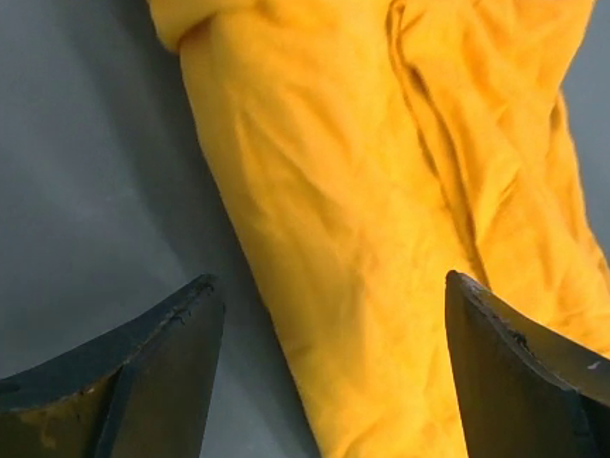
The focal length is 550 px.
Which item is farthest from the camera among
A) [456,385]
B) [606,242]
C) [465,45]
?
[606,242]

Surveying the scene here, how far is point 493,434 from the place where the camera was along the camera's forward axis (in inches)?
4.06

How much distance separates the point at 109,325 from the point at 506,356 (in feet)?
0.333

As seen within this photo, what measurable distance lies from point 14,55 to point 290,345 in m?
0.105

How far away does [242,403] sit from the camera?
166mm

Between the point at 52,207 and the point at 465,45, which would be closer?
the point at 52,207

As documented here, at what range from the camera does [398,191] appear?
0.594ft

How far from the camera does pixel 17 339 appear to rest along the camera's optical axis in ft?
0.446

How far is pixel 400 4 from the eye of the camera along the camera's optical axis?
0.185 meters

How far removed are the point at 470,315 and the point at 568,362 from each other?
35 mm

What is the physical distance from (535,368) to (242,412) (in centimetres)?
10.5

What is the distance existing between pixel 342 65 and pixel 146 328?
0.093 metres

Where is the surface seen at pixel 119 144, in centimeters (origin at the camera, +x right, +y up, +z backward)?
(-5.0, 2.3, -15.1)

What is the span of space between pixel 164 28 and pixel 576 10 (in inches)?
6.79

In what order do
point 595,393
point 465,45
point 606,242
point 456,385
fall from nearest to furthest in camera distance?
point 595,393 < point 456,385 < point 465,45 < point 606,242

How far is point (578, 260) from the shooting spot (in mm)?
219

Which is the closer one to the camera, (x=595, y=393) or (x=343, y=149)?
(x=595, y=393)

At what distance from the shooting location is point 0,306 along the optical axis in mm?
134

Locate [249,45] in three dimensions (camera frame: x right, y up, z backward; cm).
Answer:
(-1.5, 4.8, -14.5)

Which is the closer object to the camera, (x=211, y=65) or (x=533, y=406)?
(x=533, y=406)

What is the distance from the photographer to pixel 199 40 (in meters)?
0.147

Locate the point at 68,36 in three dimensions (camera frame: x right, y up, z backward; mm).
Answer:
(-62, 51, -145)

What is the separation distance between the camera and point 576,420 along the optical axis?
2.62 inches
